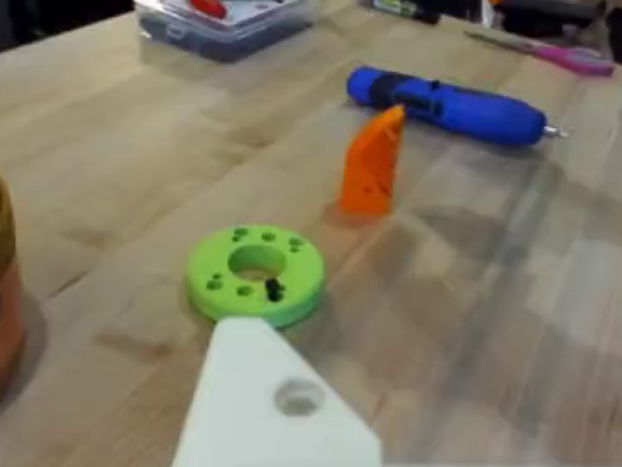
**How far into the scene is the wedge near (371, 158), counting from the camera? (in centimeters)**
47.2

**Check whether the distance from the camera to the spot at pixel (571, 380) is below 80 cm.**
yes

**how far the wedge near (371, 158) from the spot at pixel (569, 291)
(in centimeters)**
17.8

**Give an estimate of the distance between the spot at pixel (429, 86) and the spot at pixel (571, 380). (in centimeters)**
34.8

**Which is closer to the camera if you compare the spot at pixel (429, 86) and the spot at pixel (397, 402)?**
spot at pixel (397, 402)

